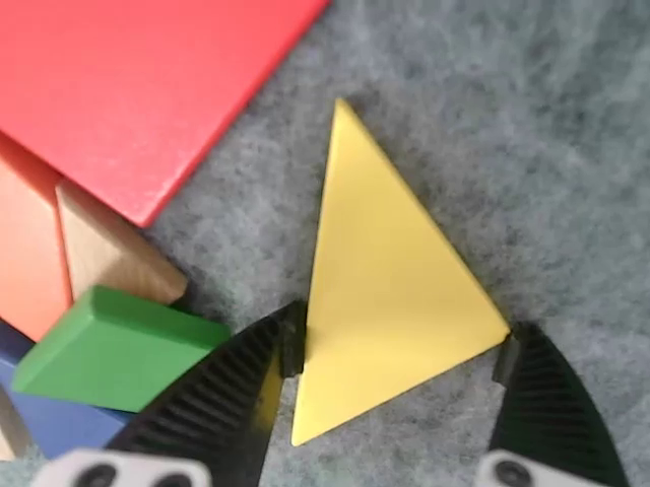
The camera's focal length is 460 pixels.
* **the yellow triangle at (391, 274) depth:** 103 millimeters
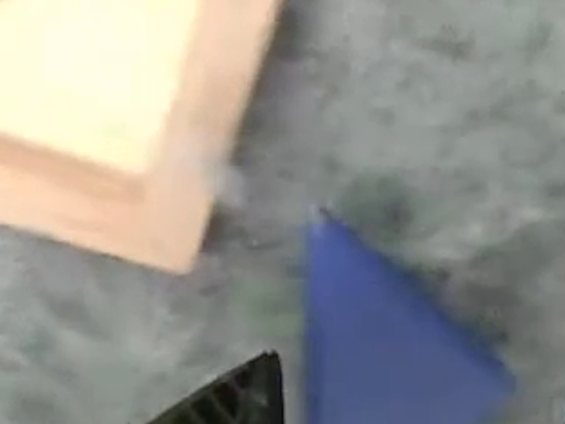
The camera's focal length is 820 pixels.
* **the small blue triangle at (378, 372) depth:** 132 millimeters
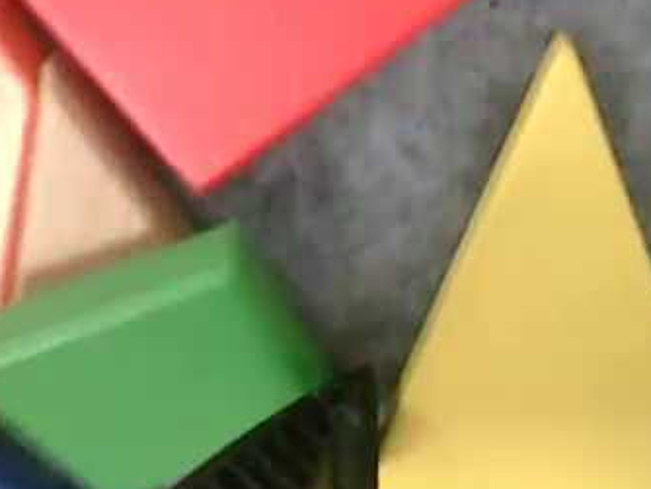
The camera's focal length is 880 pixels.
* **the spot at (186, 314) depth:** 106 millimeters
